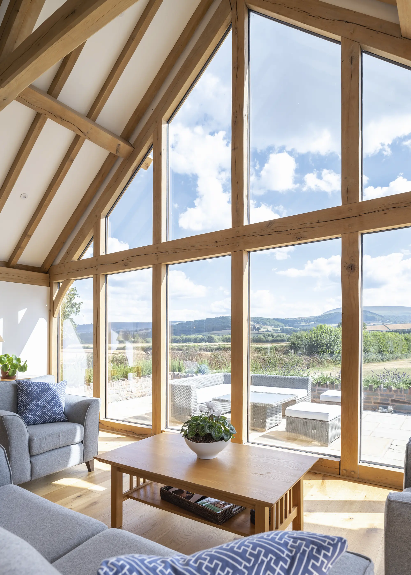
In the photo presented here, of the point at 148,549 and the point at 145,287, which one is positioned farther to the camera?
the point at 145,287

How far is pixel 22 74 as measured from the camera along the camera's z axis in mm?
2982

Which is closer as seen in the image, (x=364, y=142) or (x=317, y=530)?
(x=317, y=530)

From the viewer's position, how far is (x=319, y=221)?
11.9ft

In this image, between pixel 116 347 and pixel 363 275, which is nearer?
pixel 363 275

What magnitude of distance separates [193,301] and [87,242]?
7.24ft

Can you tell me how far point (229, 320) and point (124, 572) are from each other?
3.50 metres

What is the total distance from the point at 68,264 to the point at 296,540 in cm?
567

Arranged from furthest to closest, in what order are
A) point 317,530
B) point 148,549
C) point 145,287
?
1. point 145,287
2. point 317,530
3. point 148,549

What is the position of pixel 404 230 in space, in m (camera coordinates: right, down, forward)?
(1.66, -0.48, 3.30)

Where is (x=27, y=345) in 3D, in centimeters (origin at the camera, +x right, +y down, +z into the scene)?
(-269, 88, 600)

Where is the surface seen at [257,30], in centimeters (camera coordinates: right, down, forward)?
(55, -273, 422)

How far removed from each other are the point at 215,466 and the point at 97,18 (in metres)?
2.97

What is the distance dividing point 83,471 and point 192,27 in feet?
16.0

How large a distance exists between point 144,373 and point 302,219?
2706 millimetres

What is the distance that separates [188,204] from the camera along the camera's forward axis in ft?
15.6

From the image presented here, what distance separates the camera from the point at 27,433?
3.10 meters

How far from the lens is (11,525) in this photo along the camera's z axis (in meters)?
1.68

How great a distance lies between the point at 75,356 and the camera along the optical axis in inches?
235

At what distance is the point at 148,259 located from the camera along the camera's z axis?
490cm

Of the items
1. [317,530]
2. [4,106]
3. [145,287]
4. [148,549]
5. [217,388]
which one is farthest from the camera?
[145,287]

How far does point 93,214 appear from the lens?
571 centimetres

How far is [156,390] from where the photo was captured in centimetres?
473
